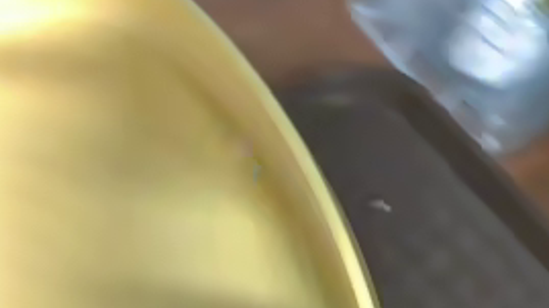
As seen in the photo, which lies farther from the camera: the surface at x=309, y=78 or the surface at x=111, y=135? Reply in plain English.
Depth comparison of the surface at x=309, y=78 and the surface at x=111, y=135: the farther is the surface at x=309, y=78.
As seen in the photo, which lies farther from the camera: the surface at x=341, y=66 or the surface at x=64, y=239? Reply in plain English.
Depth comparison of the surface at x=341, y=66 and the surface at x=64, y=239: the farther is the surface at x=341, y=66.
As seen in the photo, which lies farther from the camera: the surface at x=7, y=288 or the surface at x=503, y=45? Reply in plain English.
Depth comparison of the surface at x=7, y=288 and the surface at x=503, y=45: the farther is the surface at x=503, y=45.
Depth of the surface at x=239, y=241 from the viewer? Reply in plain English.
The surface at x=239, y=241 is at a depth of 14.4cm.
